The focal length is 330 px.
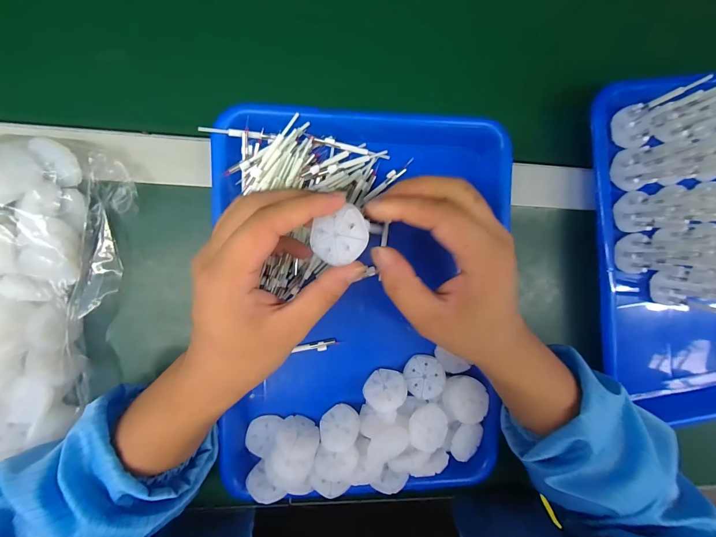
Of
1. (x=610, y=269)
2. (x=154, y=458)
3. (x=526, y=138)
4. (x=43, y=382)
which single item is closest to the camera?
(x=154, y=458)

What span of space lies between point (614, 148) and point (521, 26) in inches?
18.19

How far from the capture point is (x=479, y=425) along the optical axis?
0.304 meters

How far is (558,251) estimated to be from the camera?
0.330 m

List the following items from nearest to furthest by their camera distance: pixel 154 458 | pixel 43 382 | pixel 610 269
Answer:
pixel 154 458, pixel 43 382, pixel 610 269

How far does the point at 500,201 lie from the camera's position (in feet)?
0.947

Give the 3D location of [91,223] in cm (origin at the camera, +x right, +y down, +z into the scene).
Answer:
(-21.2, -3.6, 26.1)

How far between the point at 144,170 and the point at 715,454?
111.6cm

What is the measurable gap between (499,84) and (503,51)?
0.188 ft

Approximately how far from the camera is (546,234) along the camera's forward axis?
1.064 ft

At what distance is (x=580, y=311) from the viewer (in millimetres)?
336

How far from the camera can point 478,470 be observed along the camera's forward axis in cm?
30.0

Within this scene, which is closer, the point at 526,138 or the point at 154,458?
the point at 154,458

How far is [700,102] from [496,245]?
25.2 centimetres

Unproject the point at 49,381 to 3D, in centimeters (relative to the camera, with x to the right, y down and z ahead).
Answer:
(-24.1, 8.8, 25.7)

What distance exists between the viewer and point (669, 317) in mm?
340

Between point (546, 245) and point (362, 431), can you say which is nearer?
point (362, 431)

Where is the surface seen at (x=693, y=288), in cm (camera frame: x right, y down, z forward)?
(34.2, 2.1, 33.4)

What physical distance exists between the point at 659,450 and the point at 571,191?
228 millimetres

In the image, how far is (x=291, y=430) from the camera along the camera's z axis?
11.31 inches

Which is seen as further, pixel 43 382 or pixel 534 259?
pixel 534 259

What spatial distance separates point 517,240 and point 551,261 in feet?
0.145

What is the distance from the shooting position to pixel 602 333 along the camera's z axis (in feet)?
1.048
